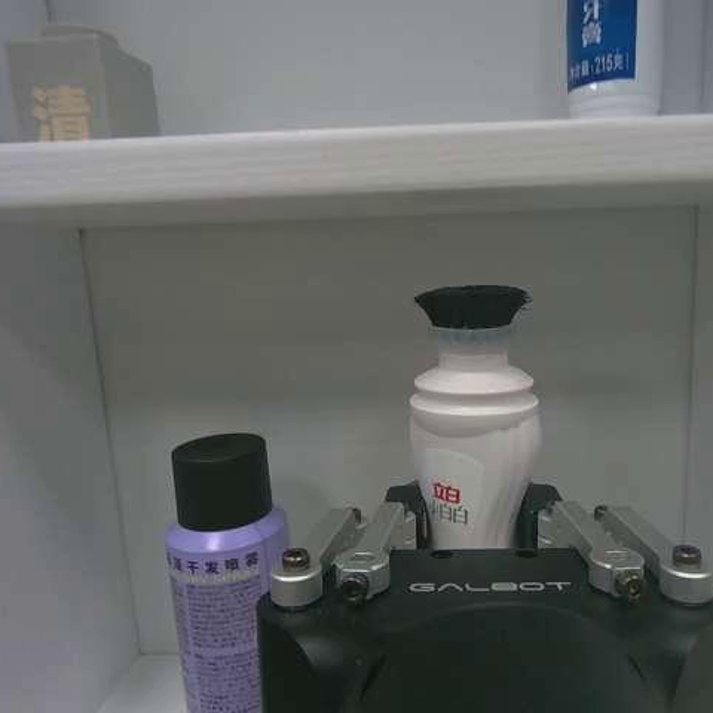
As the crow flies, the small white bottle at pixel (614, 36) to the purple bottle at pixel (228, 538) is twenty-three centimetres.
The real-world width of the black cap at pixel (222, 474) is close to three centimetres.
